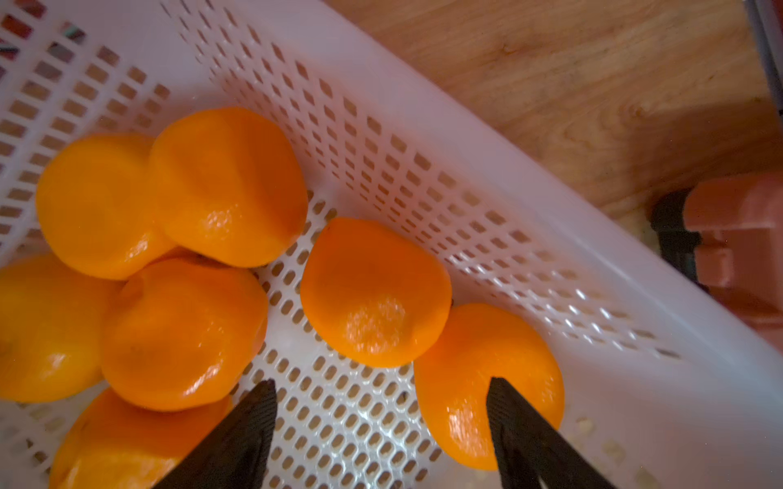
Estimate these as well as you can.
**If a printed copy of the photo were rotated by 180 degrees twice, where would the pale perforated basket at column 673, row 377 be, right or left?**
Right

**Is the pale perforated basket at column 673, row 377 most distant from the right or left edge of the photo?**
Left

